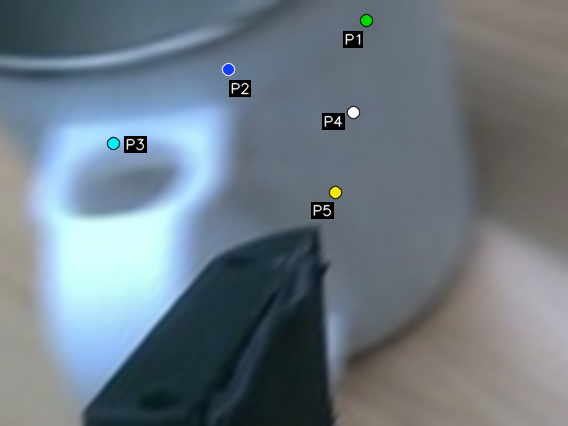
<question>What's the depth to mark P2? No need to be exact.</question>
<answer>Approximately 14 cm.</answer>
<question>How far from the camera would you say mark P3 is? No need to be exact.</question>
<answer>Approximately 15 cm.</answer>
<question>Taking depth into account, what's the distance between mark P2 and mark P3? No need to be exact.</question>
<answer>Approximately 2 cm.</answer>
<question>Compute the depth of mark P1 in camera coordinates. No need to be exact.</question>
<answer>Approximately 15 cm.</answer>
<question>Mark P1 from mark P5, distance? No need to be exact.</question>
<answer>Approximately 3 cm.</answer>
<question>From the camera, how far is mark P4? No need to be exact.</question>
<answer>Approximately 16 cm.</answer>
